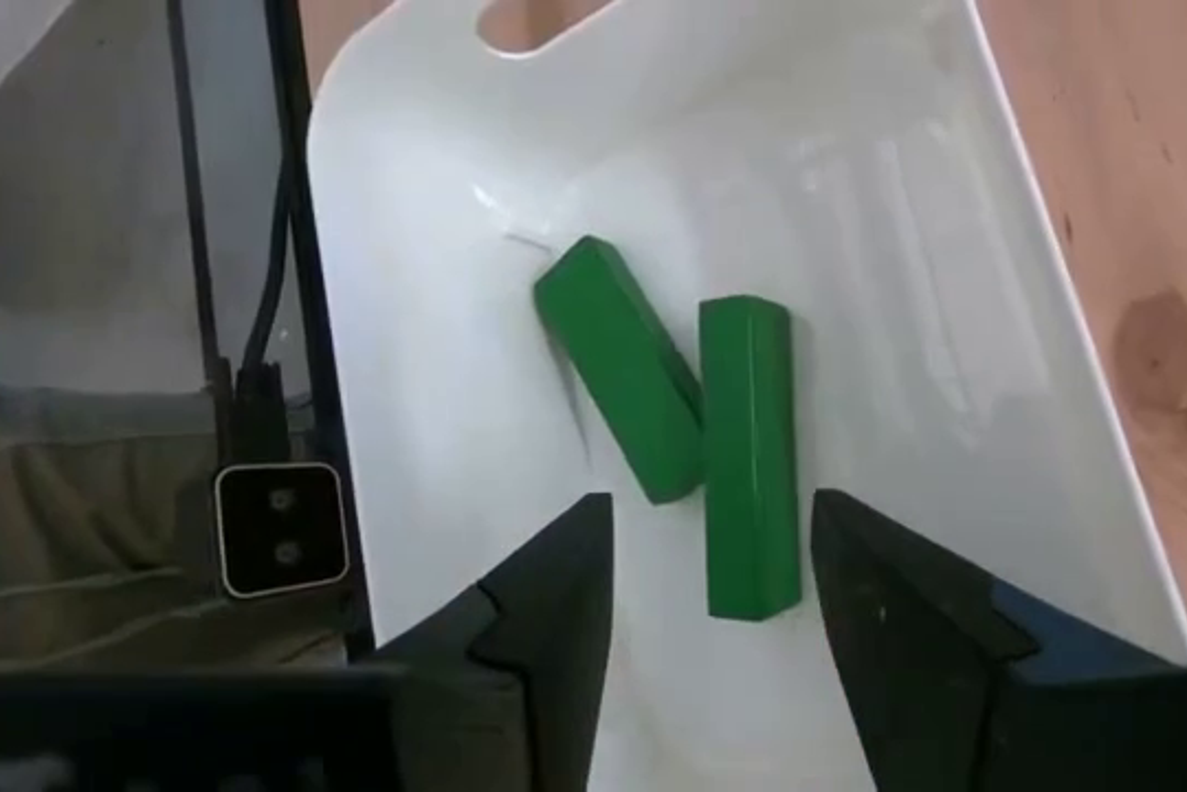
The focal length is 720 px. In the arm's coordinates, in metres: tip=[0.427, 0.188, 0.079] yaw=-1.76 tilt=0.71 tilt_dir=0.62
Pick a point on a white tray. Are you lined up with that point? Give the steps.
White tray: at (774, 139)
Going straight down, the gripper lands at: (865, 504)
Gap right in the image ≈ -0.019 m
Gap up in the image ≈ 0.096 m
Image right, in the arm's axes = (cos(yaw), sin(yaw)) = (cos(-1.76), sin(-1.76)) = (-0.188, -0.982)
Image up, in the arm's axes = (-sin(yaw), cos(yaw)) = (0.982, -0.188)
Move = gap right · image right + gap up · image up = -0.019 · (-0.188, -0.982) + 0.096 · (0.982, -0.188) = (0.098, 0.001) m
Target = tip + move = (0.427, 0.188) + (0.098, 0.001) = (0.525, 0.189) m
Length of the move = √(0.098² + 0.001²) = 0.098 m
Lined up (within 0.02 m)? 0.098 ≥ 0.02, so no
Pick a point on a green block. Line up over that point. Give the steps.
Green block: at (598, 315)
Going straight down, the gripper lands at: (865, 504)
Gap right in the image ≈ -0.069 m
Gap up in the image ≈ 0.052 m
Image right, in the arm's axes = (cos(yaw), sin(yaw)) = (cos(-1.76), sin(-1.76)) = (-0.188, -0.982)
Image up, in the arm's axes = (-sin(yaw), cos(yaw)) = (0.982, -0.188)
Move = gap right · image right + gap up · image up = -0.069 · (-0.188, -0.982) + 0.052 · (0.982, -0.188) = (0.064, 0.058) m
Target = tip + move = (0.427, 0.188) + (0.064, 0.058) = (0.491, 0.246) m
Length of the move = √(0.064² + 0.058²) = 0.086 m
Lined up before moving (within 0.02 m)? 0.086 ≥ 0.02, so no
